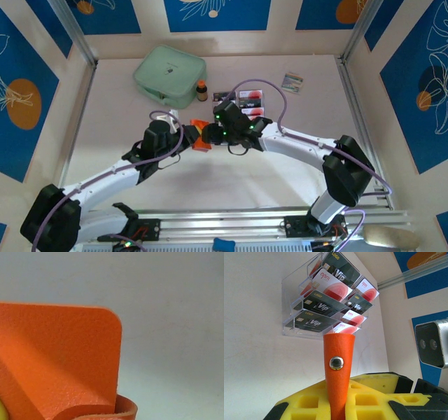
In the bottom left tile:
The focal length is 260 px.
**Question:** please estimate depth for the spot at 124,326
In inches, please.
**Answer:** 9.0 inches

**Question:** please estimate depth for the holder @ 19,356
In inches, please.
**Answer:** 3.2 inches

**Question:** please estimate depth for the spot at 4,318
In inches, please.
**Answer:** 3.1 inches

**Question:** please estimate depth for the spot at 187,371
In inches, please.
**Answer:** 7.8 inches

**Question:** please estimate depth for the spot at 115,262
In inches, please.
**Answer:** 9.5 inches

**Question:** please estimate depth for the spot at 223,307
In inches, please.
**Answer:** 7.5 inches

